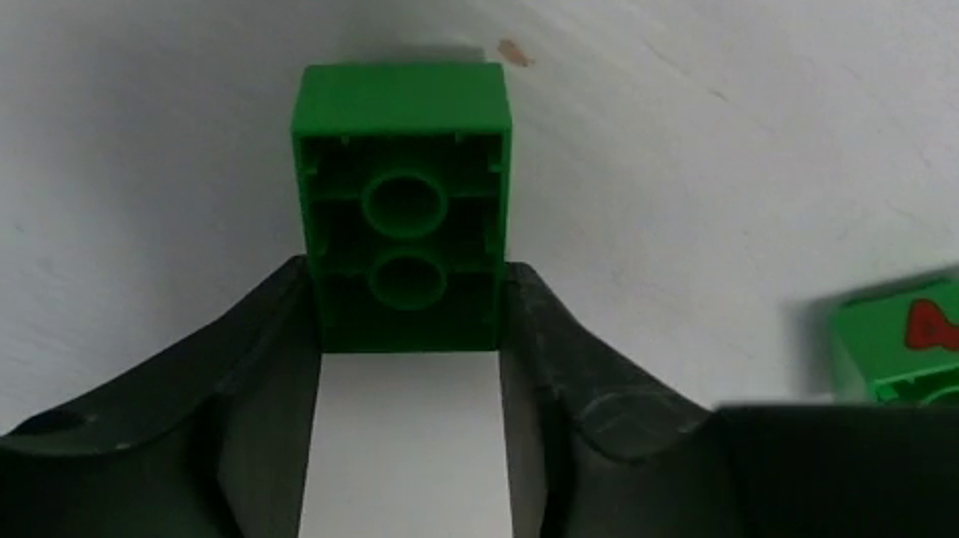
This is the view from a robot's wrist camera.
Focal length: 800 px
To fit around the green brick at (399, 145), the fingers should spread 3.1cm.
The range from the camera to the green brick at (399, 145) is 12.1cm.
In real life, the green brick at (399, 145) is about 4.9cm long.
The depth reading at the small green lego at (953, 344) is 14.6cm.
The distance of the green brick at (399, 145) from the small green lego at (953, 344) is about 11.0cm.
